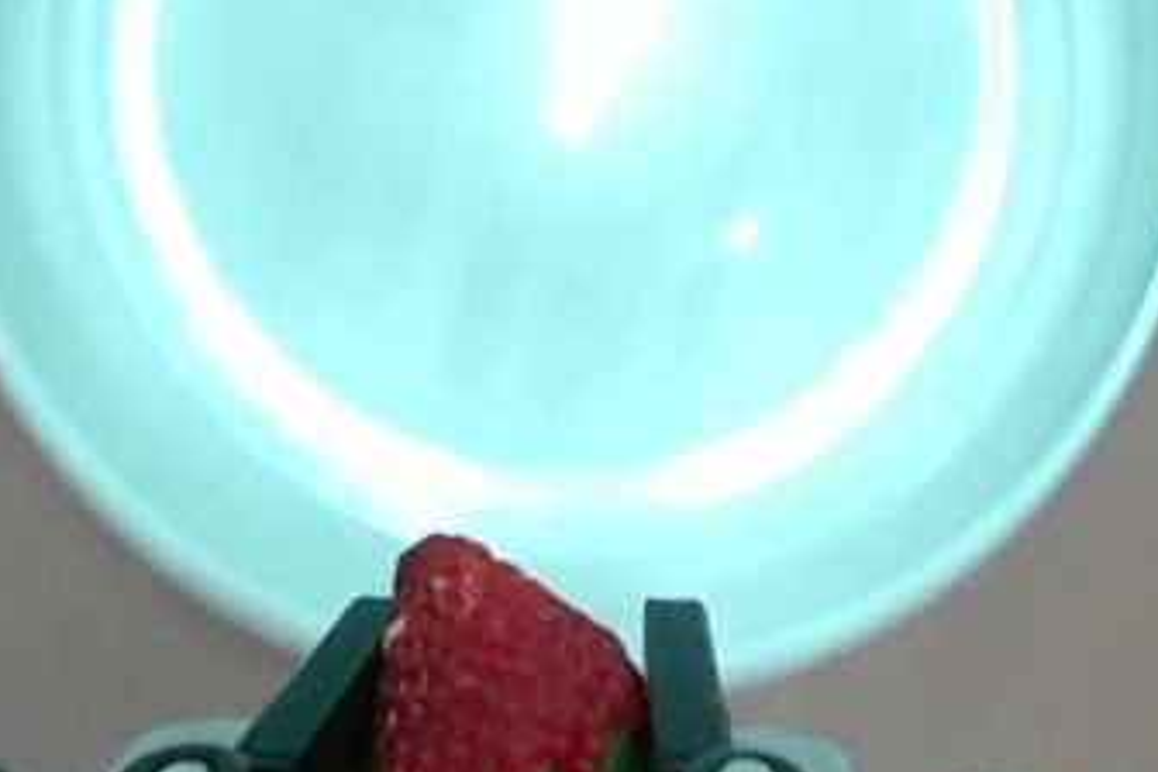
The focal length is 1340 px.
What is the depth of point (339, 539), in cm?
20.6
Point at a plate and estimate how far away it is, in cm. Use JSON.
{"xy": [649, 180], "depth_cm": 22.3}
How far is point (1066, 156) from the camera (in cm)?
22.2
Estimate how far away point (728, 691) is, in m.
0.225
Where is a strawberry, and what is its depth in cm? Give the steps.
Location: (511, 697)
Endpoints: (380, 718), (646, 718)
Apparent span = 646 − 380 = 266 px
True span ≈ 2.6 cm
Depth = focal length × true span ÷ apparent span = 1340 × 2.6 ÷ 266 = 13.1 cm
